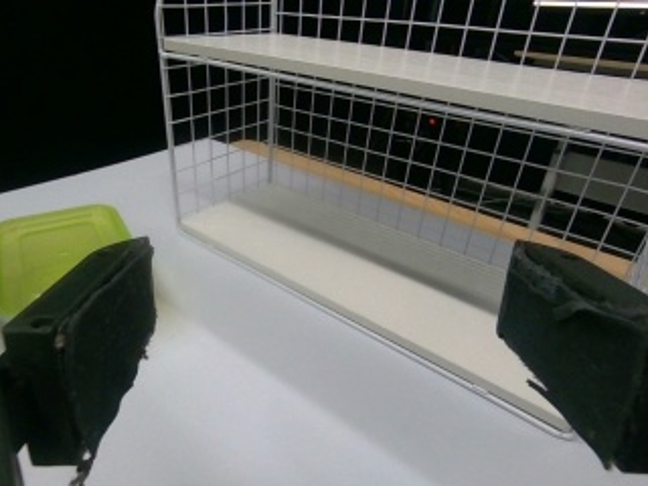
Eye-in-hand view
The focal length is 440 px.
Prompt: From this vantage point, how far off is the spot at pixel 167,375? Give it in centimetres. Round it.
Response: Around 31 centimetres.

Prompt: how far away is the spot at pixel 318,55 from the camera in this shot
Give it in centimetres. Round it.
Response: Around 35 centimetres.

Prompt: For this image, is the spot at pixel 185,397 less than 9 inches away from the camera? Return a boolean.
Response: False

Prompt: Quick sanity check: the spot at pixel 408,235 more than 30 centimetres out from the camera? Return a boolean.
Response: True

